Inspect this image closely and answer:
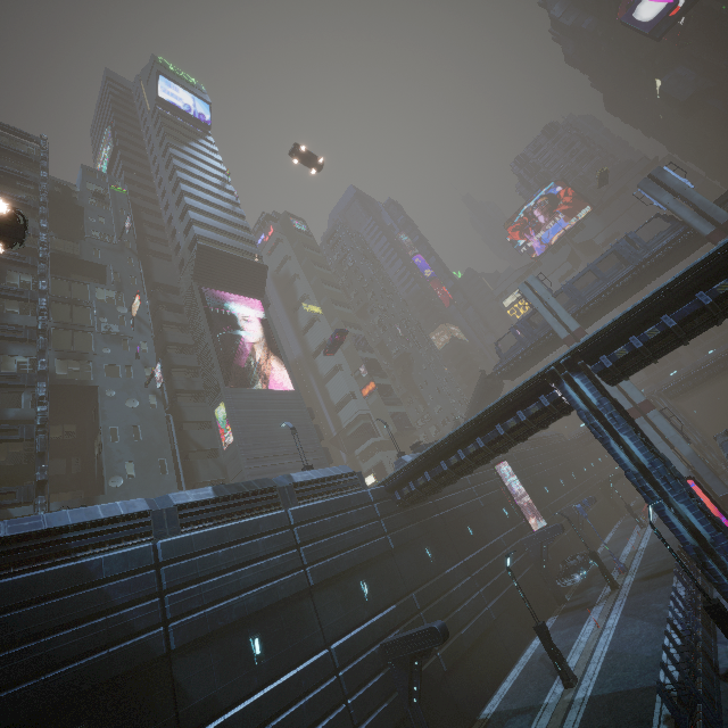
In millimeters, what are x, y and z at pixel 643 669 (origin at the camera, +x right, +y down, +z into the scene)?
(11598, 12684, 15117)

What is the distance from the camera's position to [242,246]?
47250mm

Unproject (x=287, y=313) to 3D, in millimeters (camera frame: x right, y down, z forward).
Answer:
(-16216, -10690, 76875)

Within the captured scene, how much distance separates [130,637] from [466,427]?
56.0 ft

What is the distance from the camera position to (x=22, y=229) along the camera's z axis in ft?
46.4

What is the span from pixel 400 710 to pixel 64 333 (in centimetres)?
3451

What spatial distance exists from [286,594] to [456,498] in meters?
16.3

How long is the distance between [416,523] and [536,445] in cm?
3123

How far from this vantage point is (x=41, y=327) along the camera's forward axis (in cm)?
2669

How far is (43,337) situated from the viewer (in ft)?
89.1

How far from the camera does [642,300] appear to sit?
587 inches

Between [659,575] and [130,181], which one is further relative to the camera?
[130,181]

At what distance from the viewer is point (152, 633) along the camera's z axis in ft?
39.8

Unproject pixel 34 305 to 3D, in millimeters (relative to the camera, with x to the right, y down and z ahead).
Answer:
(-26957, -4795, 29797)

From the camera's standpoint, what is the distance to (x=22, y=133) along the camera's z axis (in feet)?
125

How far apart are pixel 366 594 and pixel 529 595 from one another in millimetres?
15558

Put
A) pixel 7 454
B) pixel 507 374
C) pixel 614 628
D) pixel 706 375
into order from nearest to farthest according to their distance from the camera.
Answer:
pixel 614 628 → pixel 7 454 → pixel 507 374 → pixel 706 375

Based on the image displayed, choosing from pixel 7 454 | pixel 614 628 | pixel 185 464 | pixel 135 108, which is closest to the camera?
pixel 614 628

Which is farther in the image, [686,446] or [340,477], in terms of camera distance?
[686,446]

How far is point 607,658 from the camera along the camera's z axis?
56.7 feet

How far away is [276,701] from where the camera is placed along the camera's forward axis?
13.1 m

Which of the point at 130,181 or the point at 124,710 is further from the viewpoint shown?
the point at 130,181

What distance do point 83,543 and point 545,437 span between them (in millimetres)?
54163
